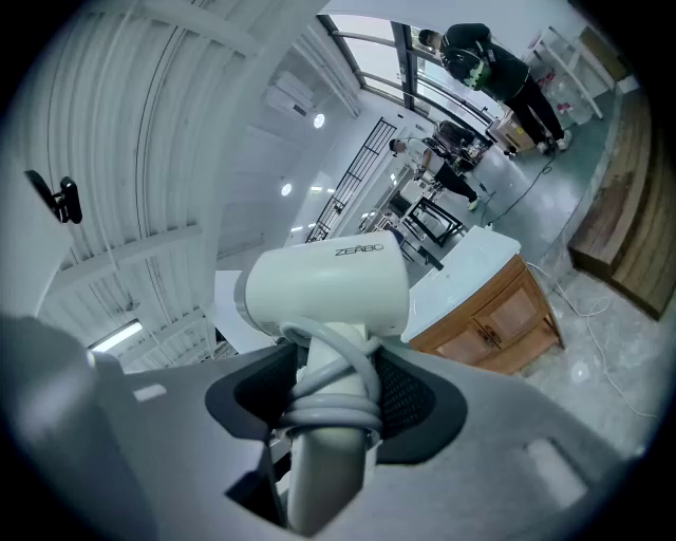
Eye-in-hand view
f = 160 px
Is there a sink counter in view?
Answer: Yes
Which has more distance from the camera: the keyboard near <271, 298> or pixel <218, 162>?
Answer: Not in frame
